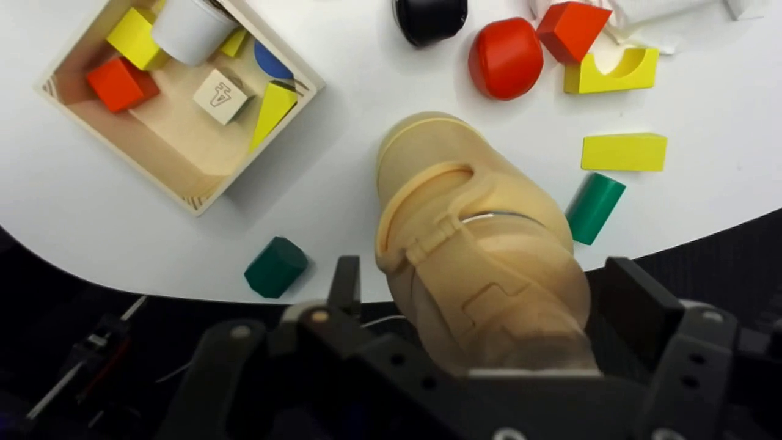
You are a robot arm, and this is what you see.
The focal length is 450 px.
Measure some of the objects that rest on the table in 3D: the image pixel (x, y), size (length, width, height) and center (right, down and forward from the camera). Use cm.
- red rounded object: [506, 62]; [5.4, 4.9, 4.5]; [8.4, -12.3, 34.4] cm
- yellow arch block: [636, 69]; [6.5, 2.8, 3.1]; [17.2, -11.9, 35.8] cm
- green cylinder block: [281, 263]; [4.3, 3.7, 3.8]; [-10.2, 4.0, 40.0] cm
- yellow rectangular block: [646, 152]; [6.0, 2.9, 2.5]; [19.9, -5.8, 38.7] cm

